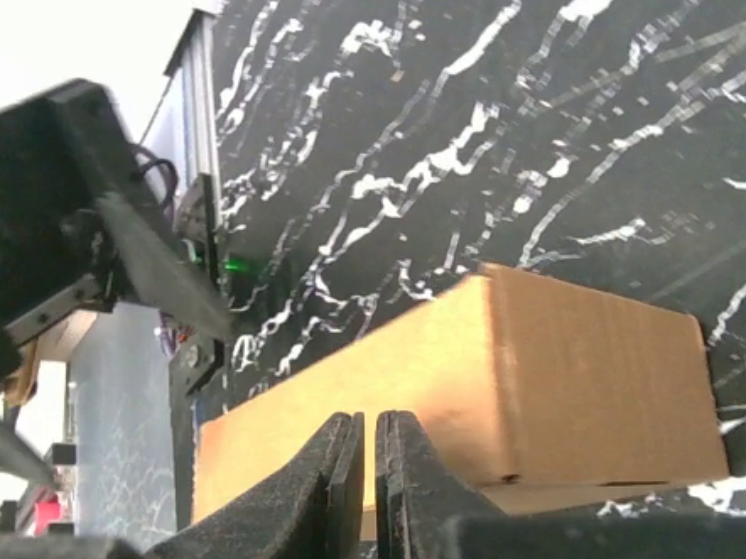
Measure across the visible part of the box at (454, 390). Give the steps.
Physical size ≈ 14.7 cm
Opposite edges: (261, 394), (710, 385)
Size in pixels = √((710 - 261)² + (394 - 385)²) = 449 px
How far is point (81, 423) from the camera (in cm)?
88.7
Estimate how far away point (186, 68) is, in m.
0.710
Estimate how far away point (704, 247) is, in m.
0.211
